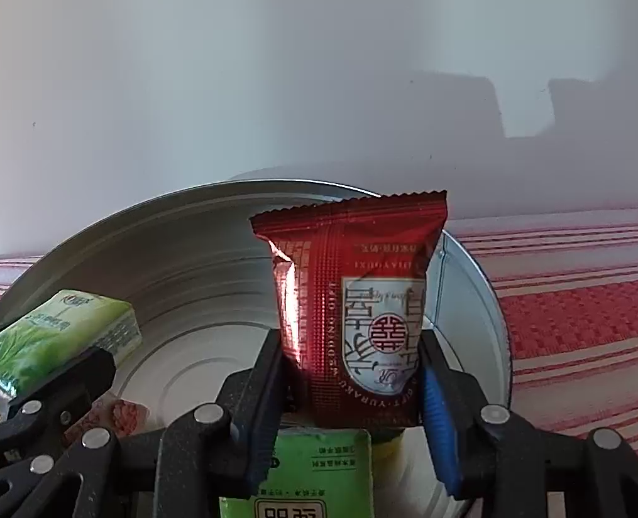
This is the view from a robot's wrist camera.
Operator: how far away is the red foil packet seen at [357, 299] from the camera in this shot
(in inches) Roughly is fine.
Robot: 4in from the camera.
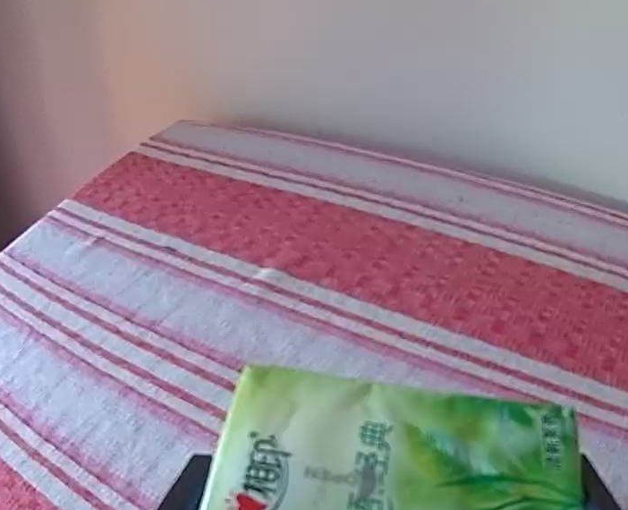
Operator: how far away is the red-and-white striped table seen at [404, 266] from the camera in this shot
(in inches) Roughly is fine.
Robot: 8in from the camera.
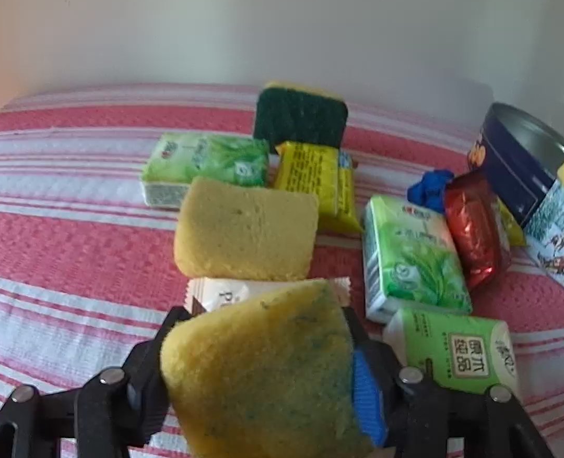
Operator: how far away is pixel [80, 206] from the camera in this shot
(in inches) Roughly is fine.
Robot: 7in from the camera.
